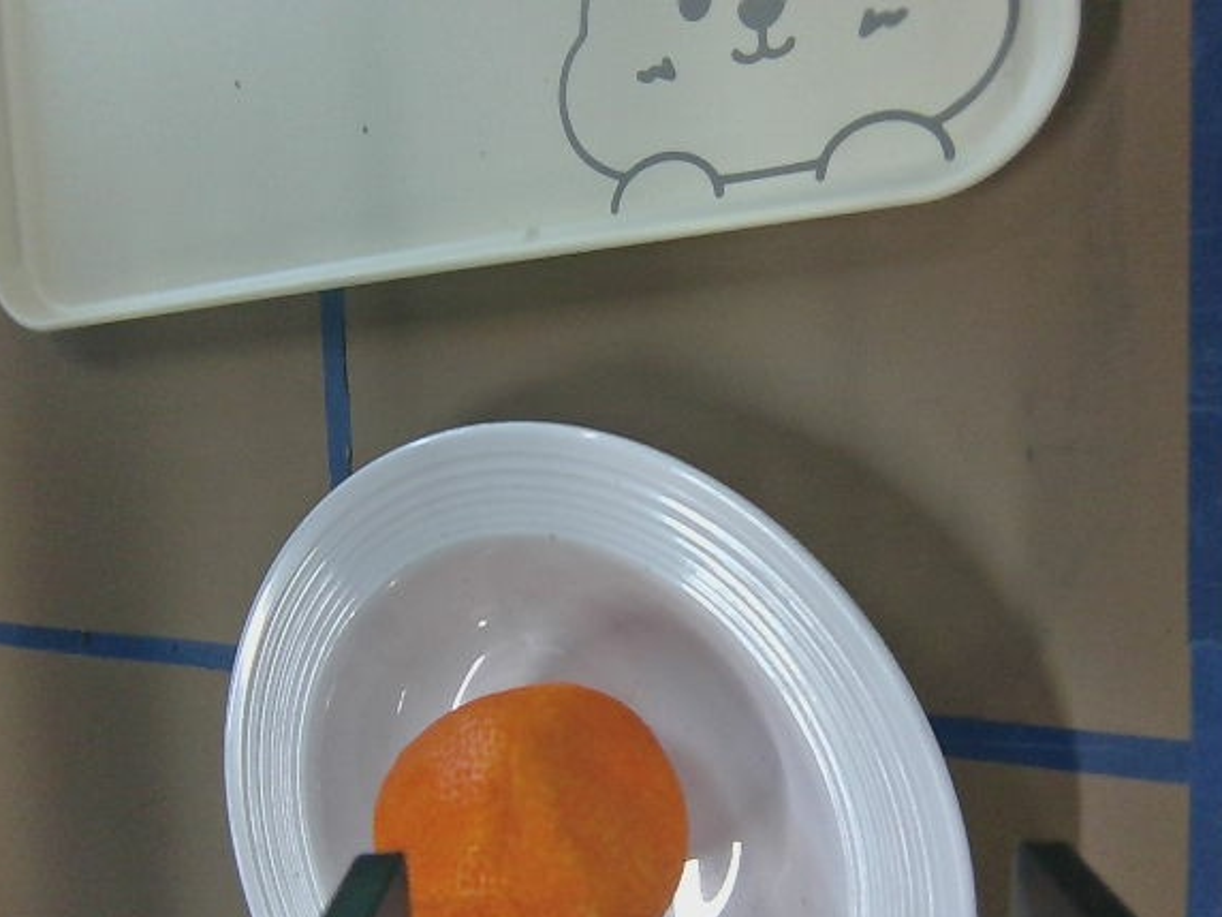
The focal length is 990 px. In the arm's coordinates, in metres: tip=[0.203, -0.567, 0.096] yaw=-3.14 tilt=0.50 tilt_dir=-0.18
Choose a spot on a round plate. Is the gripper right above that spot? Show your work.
Round plate: at (492, 556)
Spot straight below the gripper: (837, 760)
Offset right in the image ~ -0.093 m
Offset up in the image ~ 0.044 m
Image right, in the arm's axes = (cos(yaw), sin(yaw)) = (cos(-3.14), sin(-3.14)) = (-1.000, -0.002)
Image up, in the arm's axes = (-sin(yaw), cos(yaw)) = (0.002, -1.000)
Move = offset right * image right + offset up * image up = -0.093 * (-1.000, -0.002) + 0.044 * (0.002, -1.000) = (0.093, -0.044) m
New position = tip + move = (0.203, -0.567) + (0.093, -0.044) = (0.296, -0.611) m
Length of the move = sqrt(0.093**2 + (-0.044)**2) = 0.103 m
Lined up (within 0.02 m)? 0.103 >= 0.02, so no
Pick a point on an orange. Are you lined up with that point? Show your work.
Orange: at (530, 811)
Spot straight below the gripper: (837, 760)
Offset right in the image ~ -0.060 m
Offset up in the image ~ -0.010 m
Image right, in the arm's axes = (cos(yaw), sin(yaw)) = (cos(-3.14), sin(-3.14)) = (-1.000, -0.002)
Image up, in the arm's axes = (-sin(yaw), cos(yaw)) = (0.002, -1.000)
Move = offset right * image right + offset up * image up = -0.060 * (-1.000, -0.002) + (-0.010) * (0.002, -1.000) = (0.060, 0.010) m
New position = tip + move = (0.203, -0.567) + (0.060, 0.010) = (0.263, -0.557) m
Length of the move = sqrt(0.060**2 + 0.010**2) = 0.061 m
Lined up (within 0.02 m)? 0.061 >= 0.02, so no
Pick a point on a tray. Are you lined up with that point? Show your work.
Tray: at (180, 154)
Spot straight below the gripper: (837, 760)
Offset right in the image ~ -0.226 m
Offset up in the image ~ 0.177 m
Image right, in the arm's axes = (cos(yaw), sin(yaw)) = (cos(-3.14), sin(-3.14)) = (-1.000, -0.002)
Image up, in the arm's axes = (-sin(yaw), cos(yaw)) = (0.002, -1.000)
Move = offset right * image right + offset up * image up = -0.226 * (-1.000, -0.002) + 0.177 * (0.002, -1.000) = (0.226, -0.177) m
New position = tip + move = (0.203, -0.567) + (0.226, -0.177) = (0.429, -0.744) m
Length of the move = sqrt(0.226**2 + (-0.177)**2) = 0.287 m
Lined up (within 0.02 m)? 0.287 >= 0.02, so no
